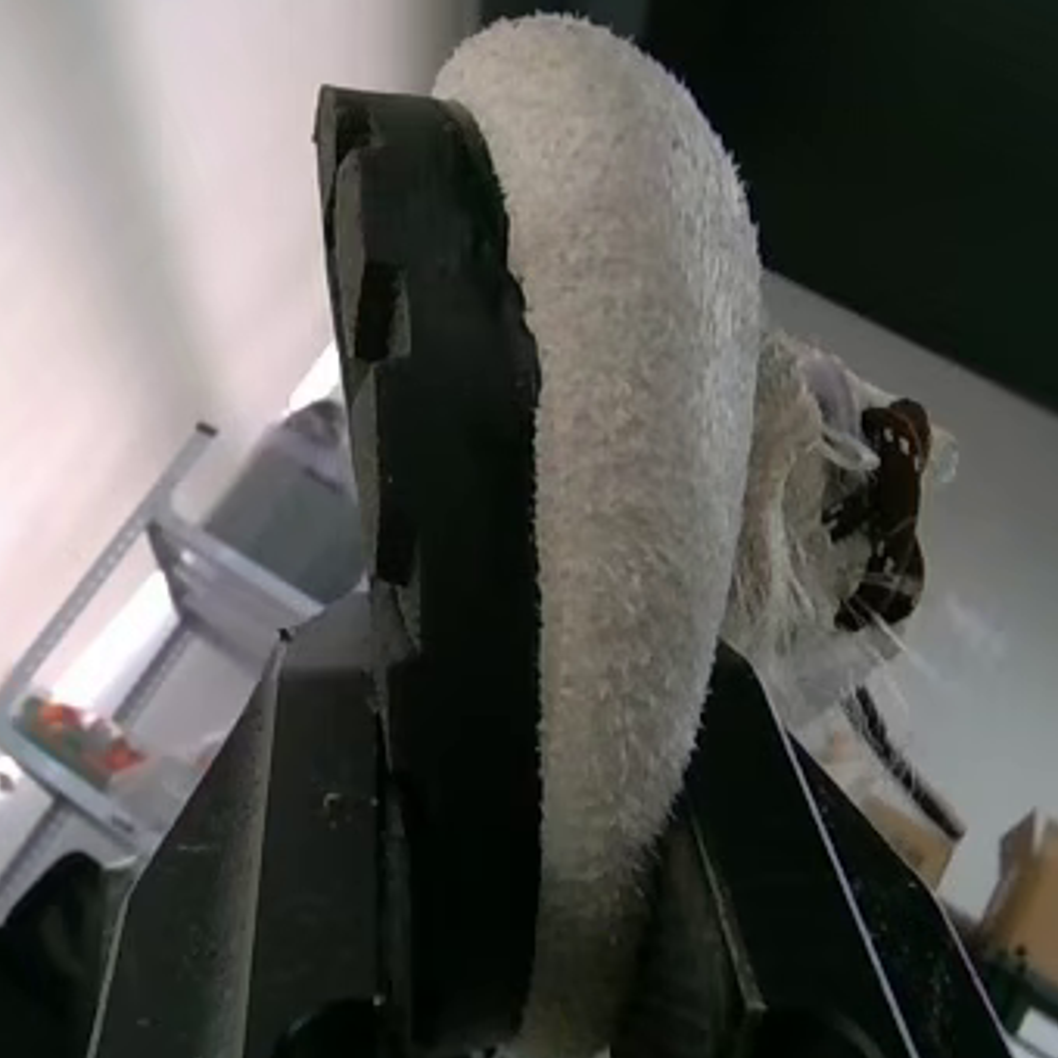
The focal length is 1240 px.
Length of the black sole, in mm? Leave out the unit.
63

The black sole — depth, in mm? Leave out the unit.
72

